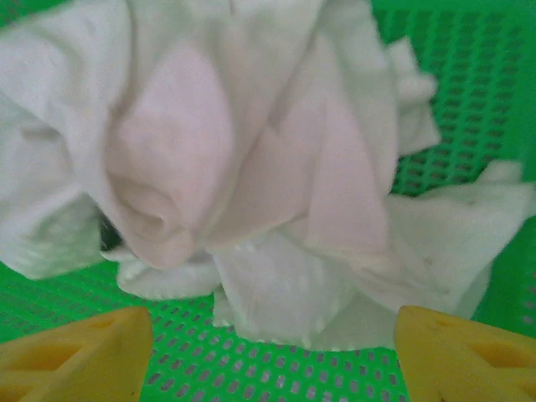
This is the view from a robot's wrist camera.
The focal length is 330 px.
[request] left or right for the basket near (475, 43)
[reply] right
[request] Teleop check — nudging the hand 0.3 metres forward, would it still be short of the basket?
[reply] No.
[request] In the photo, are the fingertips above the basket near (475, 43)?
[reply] No.
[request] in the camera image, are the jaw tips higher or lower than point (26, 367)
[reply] Higher.
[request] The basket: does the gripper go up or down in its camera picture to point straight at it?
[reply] up
